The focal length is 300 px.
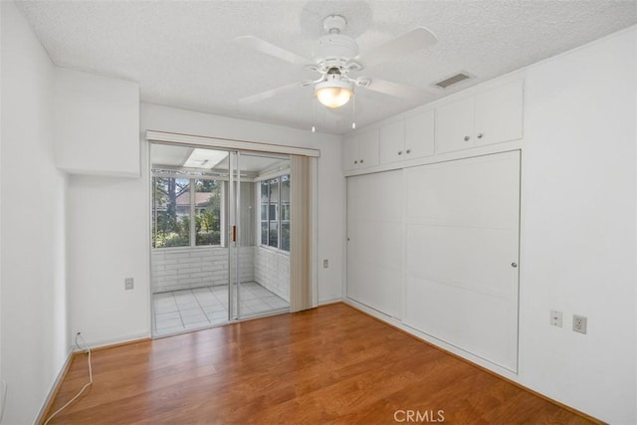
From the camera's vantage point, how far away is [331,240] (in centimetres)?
447

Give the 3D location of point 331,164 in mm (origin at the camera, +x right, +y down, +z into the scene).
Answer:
(201, -714, 4445)

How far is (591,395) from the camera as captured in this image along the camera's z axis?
2.01 m

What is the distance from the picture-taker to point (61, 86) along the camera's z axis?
2424 mm

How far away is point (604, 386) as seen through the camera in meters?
1.95

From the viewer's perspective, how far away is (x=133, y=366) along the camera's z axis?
2.64 m

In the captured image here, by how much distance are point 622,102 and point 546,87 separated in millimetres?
474

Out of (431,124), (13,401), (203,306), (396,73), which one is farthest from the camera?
(203,306)

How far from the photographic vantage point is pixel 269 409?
2105mm

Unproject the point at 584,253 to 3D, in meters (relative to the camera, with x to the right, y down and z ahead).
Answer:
(1.83, 0.28, 2.04)

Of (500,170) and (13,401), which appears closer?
(13,401)

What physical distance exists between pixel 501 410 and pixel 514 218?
1.43 m

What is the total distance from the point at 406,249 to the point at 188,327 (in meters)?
2.70

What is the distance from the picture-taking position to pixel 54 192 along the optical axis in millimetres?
2314

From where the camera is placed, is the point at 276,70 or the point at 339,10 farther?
the point at 276,70

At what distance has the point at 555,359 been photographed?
7.18 feet

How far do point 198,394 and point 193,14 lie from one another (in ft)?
8.50

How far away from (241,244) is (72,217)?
1.71 metres

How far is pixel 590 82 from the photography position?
202cm

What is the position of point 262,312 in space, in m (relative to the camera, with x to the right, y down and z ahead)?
(-0.75, 1.32, 3.96)

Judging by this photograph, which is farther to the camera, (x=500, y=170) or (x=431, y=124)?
(x=431, y=124)

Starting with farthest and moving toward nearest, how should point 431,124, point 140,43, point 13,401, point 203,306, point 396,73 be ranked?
1. point 203,306
2. point 431,124
3. point 396,73
4. point 140,43
5. point 13,401

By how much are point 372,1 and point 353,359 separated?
9.13 feet
